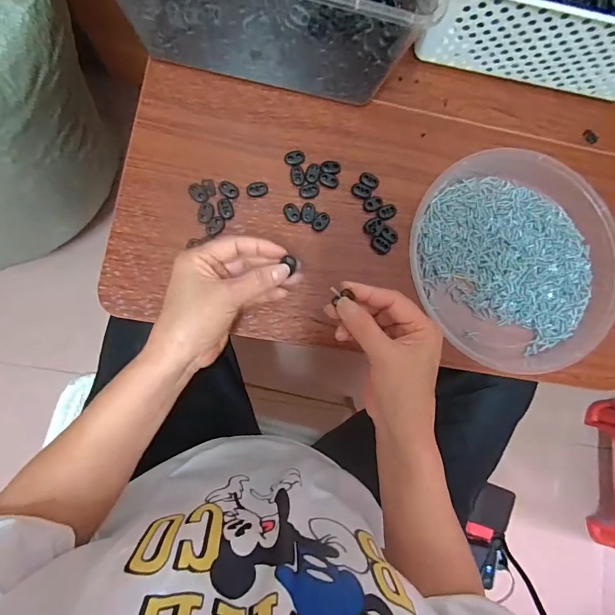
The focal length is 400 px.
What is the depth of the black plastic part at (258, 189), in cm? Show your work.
Opposite edges: (246, 190), (268, 190)
Physical size ≈ 2.4 cm
Apparent size = 268 − 246 = 22 px
Distance from the camera = focal length × physical size / apparent size = 400 × 2.4 / 22 = 43.6 cm
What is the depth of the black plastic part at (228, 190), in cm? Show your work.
Opposite edges: (218, 190), (239, 190)
Physical size ≈ 2.1 cm
Apparent size = 239 − 218 = 21 px
Distance from the camera = focal length × physical size / apparent size = 400 × 2.1 / 21 = 40.0 cm
